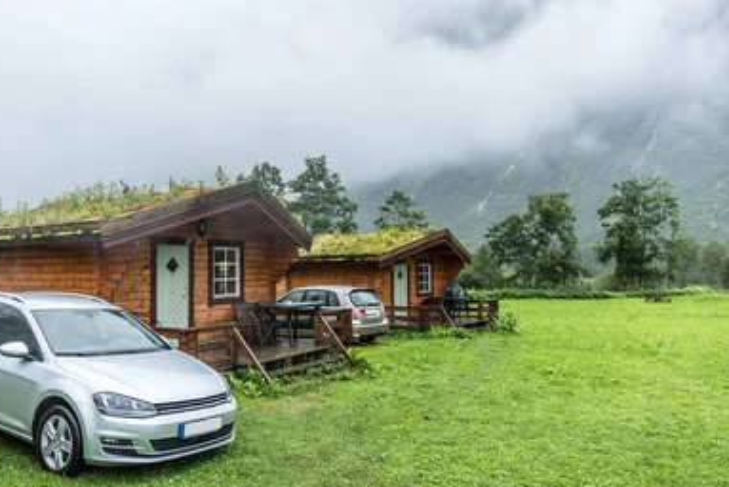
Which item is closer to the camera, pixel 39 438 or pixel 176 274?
pixel 39 438

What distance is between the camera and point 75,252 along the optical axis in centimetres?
1184

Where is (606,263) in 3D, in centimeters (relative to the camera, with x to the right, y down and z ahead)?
(2453, 193, 6803)

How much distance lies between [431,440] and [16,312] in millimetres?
5089

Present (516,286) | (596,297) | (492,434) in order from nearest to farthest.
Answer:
(492,434) → (596,297) → (516,286)

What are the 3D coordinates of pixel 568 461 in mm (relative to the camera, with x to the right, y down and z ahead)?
(2189, 2343, 7360)

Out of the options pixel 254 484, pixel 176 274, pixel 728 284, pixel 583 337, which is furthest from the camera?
pixel 728 284

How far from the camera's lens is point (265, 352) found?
41.7ft

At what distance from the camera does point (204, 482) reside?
247 inches

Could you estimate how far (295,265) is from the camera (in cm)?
2568

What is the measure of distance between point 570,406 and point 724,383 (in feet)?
14.3

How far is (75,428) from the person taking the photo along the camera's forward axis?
245 inches

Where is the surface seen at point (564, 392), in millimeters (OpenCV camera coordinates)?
(3341, 2493, 11354)

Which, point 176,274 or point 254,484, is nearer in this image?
point 254,484

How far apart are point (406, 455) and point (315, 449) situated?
3.39ft

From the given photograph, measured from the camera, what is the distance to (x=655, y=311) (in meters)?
35.1

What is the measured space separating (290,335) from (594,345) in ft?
30.8

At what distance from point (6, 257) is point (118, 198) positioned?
2694mm

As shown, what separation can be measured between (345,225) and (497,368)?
55245 millimetres

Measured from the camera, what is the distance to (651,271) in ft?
212

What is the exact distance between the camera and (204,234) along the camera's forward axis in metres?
13.3

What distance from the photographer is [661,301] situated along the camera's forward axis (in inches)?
1763

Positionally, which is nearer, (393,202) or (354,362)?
(354,362)
